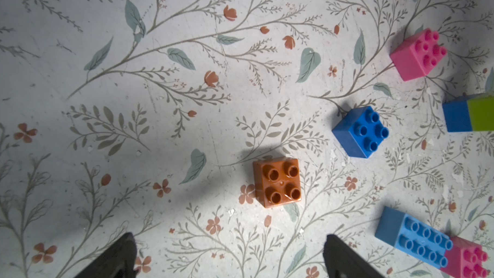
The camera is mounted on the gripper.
Prompt: Pick the one closer to the gripper's fingertips: the blue brick at 400,230 or the orange brick at 276,172?
Response: orange brick

Prompt: Are the parallel jaws to the left of the pink brick at 418,53? Reply YES or NO.
Response: YES

Prompt: After a forward step of 0.2 m, would the gripper's fingertips sit beyond the pink brick at 418,53? Reply YES or NO.
Response: YES

Prompt: In which vertical direction, as seen in the image, should the gripper move to get closer to the pink brick at 418,53?
Response: up

